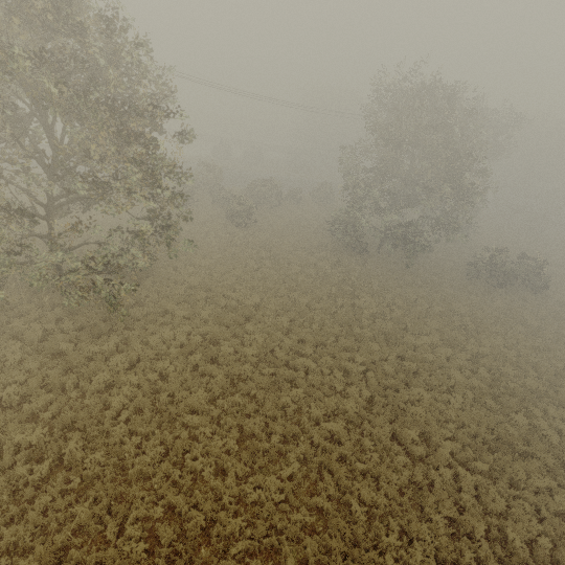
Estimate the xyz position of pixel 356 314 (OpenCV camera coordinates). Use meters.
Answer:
(4.63, 1.97, 21.03)

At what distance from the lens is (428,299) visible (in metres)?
24.3

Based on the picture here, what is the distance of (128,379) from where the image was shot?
1354 centimetres

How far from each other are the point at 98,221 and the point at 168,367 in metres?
16.8

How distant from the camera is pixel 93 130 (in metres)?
13.4

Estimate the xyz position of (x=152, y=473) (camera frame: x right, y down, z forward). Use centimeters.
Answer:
(-405, 592, 1060)

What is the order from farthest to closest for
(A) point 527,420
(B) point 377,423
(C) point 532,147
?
(C) point 532,147
(A) point 527,420
(B) point 377,423

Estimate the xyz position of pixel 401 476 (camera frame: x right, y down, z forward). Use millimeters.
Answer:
(4171, 6792, 11907)

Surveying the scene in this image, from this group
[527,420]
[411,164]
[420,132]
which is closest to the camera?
[527,420]

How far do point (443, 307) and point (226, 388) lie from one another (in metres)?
17.5

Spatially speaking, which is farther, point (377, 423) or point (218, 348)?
point (218, 348)

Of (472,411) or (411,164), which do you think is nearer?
(472,411)

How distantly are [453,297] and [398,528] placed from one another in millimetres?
19755

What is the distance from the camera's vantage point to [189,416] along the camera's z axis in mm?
12161

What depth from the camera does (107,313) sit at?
16.3 meters

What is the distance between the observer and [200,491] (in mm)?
10534

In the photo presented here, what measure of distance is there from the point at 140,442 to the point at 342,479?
688cm

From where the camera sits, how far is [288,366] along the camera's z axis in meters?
15.9

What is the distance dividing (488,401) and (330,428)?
8493 mm

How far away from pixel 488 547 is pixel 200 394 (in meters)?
10.4

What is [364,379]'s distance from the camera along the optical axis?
53.6 feet

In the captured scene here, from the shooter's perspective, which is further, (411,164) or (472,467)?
(411,164)
